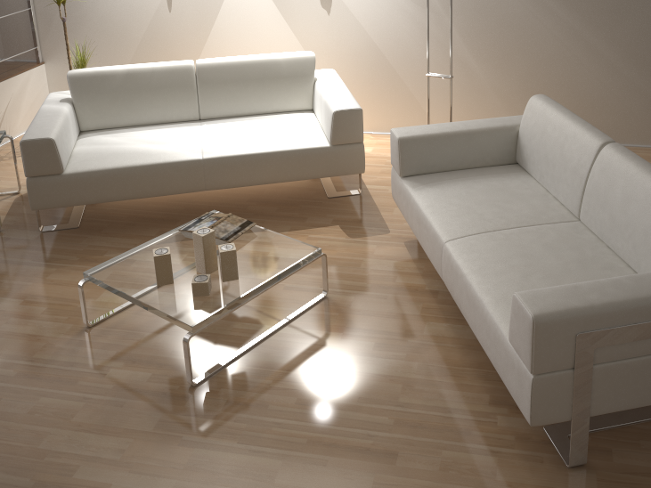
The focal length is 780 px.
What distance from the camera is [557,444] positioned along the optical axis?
273cm

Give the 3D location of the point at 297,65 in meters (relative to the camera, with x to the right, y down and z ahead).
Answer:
(-0.18, -1.08, 4.70)

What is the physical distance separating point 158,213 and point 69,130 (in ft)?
2.20

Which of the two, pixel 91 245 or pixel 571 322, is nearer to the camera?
pixel 571 322

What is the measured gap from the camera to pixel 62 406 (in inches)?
122

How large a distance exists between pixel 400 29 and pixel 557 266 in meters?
2.65

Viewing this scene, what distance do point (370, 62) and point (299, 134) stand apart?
115 centimetres

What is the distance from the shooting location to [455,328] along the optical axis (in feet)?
11.0

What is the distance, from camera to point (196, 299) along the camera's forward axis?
3198 millimetres

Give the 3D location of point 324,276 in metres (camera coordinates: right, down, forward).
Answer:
(0.00, 0.14, 3.60)

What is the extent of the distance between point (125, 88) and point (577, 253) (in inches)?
111

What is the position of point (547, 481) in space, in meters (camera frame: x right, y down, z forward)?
(0.70, 0.74, 2.61)

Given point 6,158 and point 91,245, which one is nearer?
point 91,245

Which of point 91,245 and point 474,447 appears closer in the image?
point 474,447

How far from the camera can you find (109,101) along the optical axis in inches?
180

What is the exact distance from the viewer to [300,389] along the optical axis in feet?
10.1

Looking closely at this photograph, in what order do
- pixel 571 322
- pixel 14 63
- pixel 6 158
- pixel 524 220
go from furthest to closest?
pixel 14 63 → pixel 6 158 → pixel 524 220 → pixel 571 322

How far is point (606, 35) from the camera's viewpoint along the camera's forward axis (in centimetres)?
475

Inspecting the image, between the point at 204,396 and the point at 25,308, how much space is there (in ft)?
3.68

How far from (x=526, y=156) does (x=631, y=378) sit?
1476mm

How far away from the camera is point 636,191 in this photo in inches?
113

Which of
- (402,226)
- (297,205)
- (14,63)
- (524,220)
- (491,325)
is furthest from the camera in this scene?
(14,63)

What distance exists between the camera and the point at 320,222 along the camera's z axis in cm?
430
